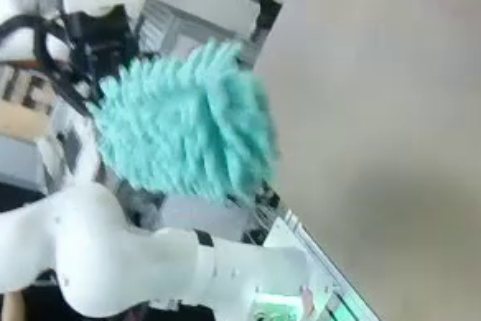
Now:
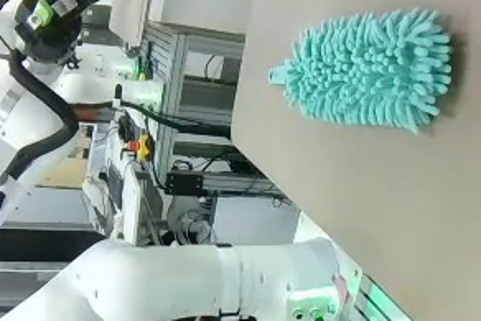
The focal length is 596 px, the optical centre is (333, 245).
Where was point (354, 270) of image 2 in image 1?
[325, 286]
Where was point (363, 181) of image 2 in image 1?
[372, 203]
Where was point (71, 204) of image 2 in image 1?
[16, 158]
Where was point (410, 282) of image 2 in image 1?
[406, 307]
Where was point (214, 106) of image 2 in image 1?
hidden
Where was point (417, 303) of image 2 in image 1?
out of view
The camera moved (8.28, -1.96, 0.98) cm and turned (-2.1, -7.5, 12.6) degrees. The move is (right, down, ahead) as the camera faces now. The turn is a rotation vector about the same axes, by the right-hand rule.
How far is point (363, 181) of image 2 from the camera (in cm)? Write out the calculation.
Match in image 1: (372, 203)
Lens distortion: small
Without the rotation = (372, 203) rotated by (2.1, 7.5, -12.6) degrees = (438, 164)
Parallax in x = 438 - 363 = 75 px
Pixels from centre = 438 - 333 = 105 px
Depth = (focal length * move right - pixels from centre * move ahead) / parallax = (596 * 8.28 - 105 * 0.98) / 75 = (4934.88 - 102.9) / 75 = 4831.98 / 75 = 64.4 cm
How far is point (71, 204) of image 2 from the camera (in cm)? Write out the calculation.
Match in image 1: (16, 158)
Lens distortion: too large to triangulate
Depth: about 527.1 cm
